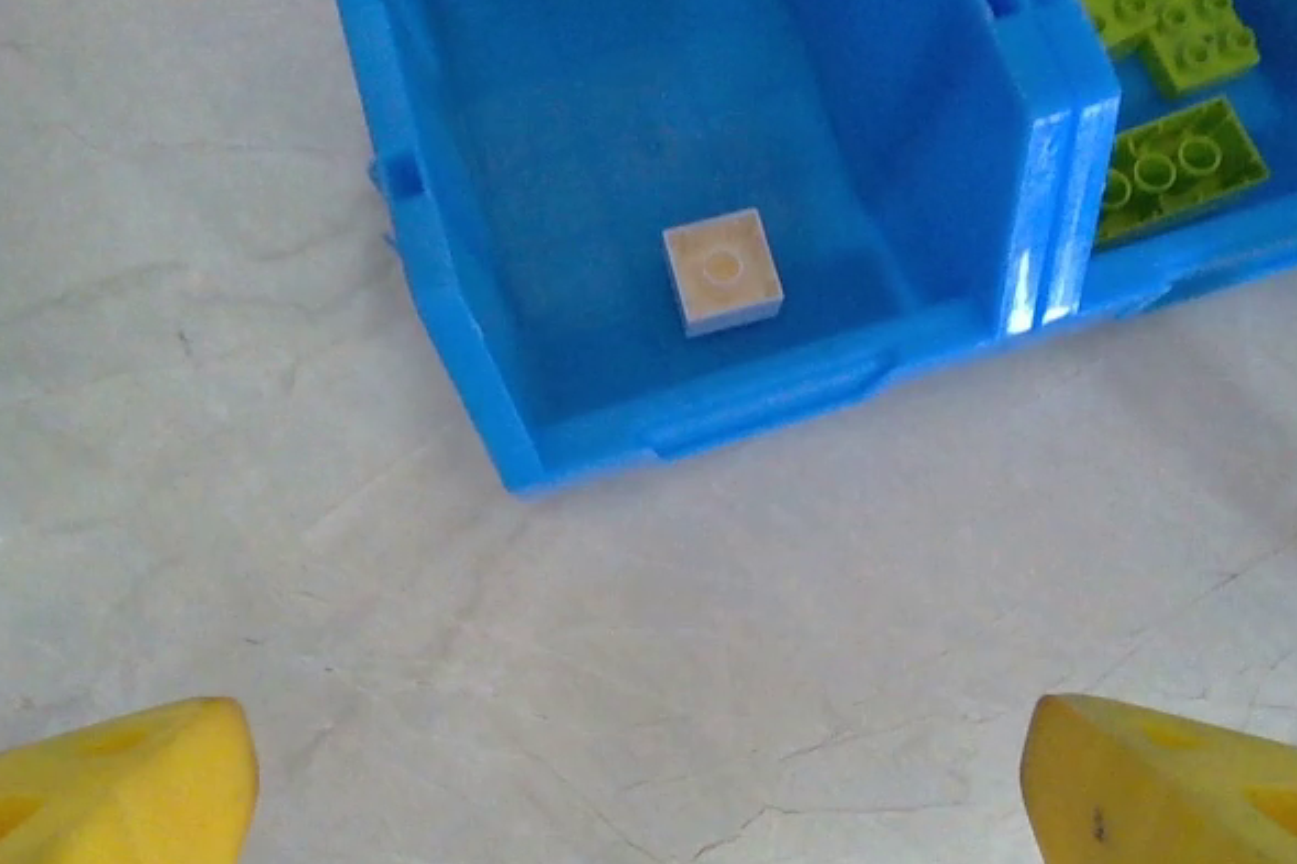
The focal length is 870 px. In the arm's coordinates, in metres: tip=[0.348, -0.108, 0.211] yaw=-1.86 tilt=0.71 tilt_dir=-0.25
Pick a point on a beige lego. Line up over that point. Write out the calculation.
Beige lego: at (726, 284)
Where the gripper would land: (651, 677)
Error right in the picture: about 0.025 m
Error up in the picture: about 0.121 m
Picture right, in the arm's axes = (cos(yaw), sin(yaw)) = (cos(-1.86), sin(-1.86)) = (-0.285, -0.958)
Picture up, in the arm's axes = (-sin(yaw), cos(yaw)) = (0.958, -0.285)
Move = error right * picture right + error up * picture up = 0.025 * (-0.285, -0.958) + 0.121 * (0.958, -0.285) = (0.109, -0.058) m
New position = tip + move = (0.348, -0.108) + (0.109, -0.058) = (0.457, -0.166) m
Distance to move = sqrt(0.109^2 + (-0.058)^2) = 0.123 m
Lined up before the move (within 0.02 m)? 0.123 >= 0.02, so no
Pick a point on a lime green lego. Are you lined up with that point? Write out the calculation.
Lime green lego: at (1185, 161)
Where the gripper would land: (651, 677)
Error right in the picture: about 0.177 m
Error up in the picture: about 0.162 m
Picture right, in the arm's axes = (cos(yaw), sin(yaw)) = (cos(-1.86), sin(-1.86)) = (-0.285, -0.958)
Picture up, in the arm's axes = (-sin(yaw), cos(yaw)) = (0.958, -0.285)
Move = error right * picture right + error up * picture up = 0.177 * (-0.285, -0.958) + 0.162 * (0.958, -0.285) = (0.105, -0.216) m
New position = tip + move = (0.348, -0.108) + (0.105, -0.216) = (0.453, -0.324) m
Distance to move = sqrt(0.105^2 + (-0.216)^2) = 0.240 m
Lined up (within 0.02 m)? 0.240 >= 0.02, so no
